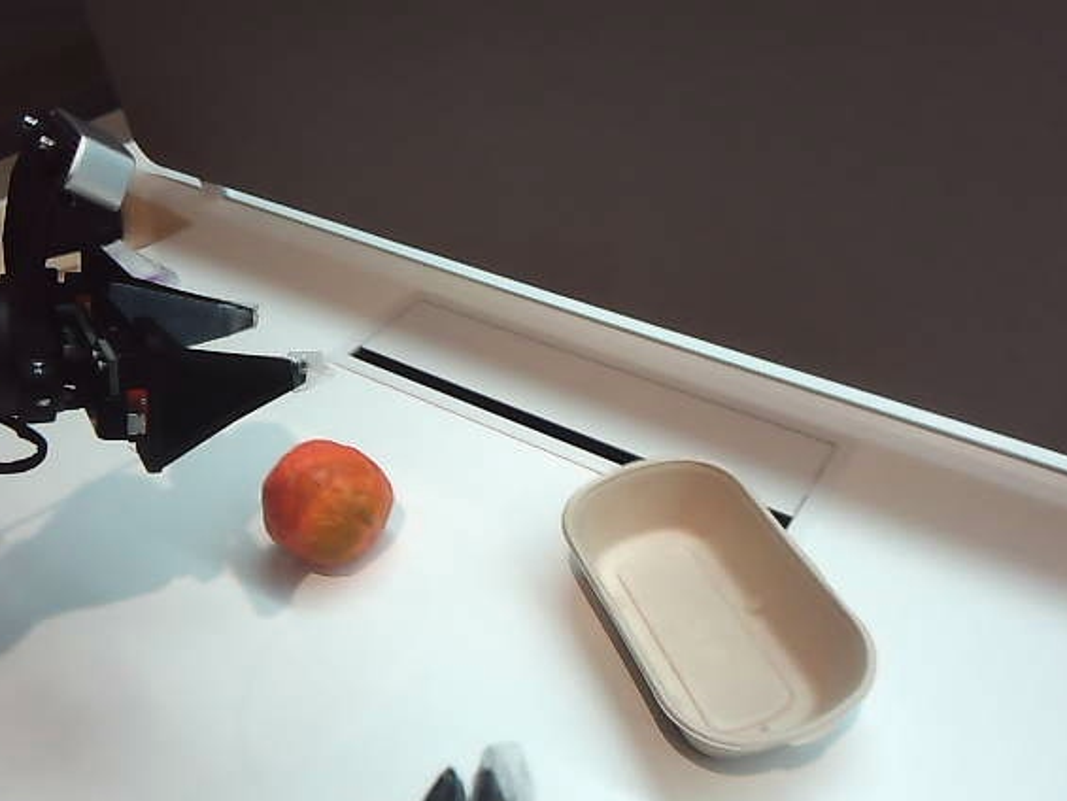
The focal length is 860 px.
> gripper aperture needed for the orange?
~7.2 centimeters
